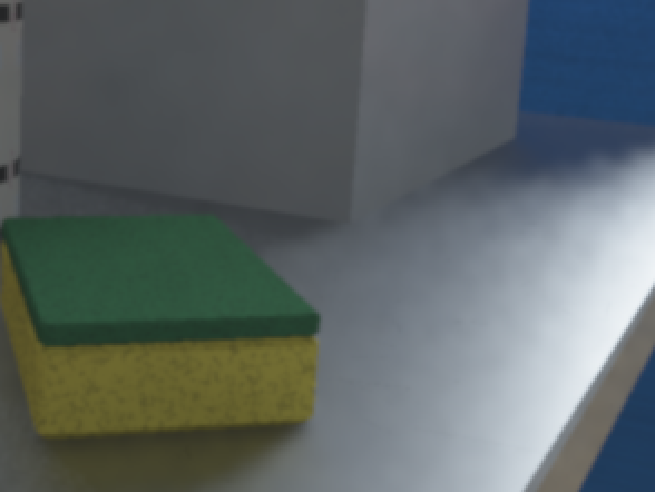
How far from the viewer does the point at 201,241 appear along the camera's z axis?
1.223 feet

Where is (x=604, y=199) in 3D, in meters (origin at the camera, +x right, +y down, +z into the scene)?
(0.141, -0.024, 0.631)

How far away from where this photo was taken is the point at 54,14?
1.888 feet

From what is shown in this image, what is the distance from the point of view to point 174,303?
31.0 centimetres

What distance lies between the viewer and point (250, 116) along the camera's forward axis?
1.796ft

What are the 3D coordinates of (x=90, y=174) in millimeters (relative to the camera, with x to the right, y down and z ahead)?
(-115, -34, 586)

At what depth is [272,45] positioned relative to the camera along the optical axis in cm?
53.6

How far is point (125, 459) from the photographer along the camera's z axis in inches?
11.36

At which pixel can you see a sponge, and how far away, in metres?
(152, 326), 0.295 metres

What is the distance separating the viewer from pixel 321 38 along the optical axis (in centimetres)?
52.7

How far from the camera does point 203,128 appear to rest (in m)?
0.558
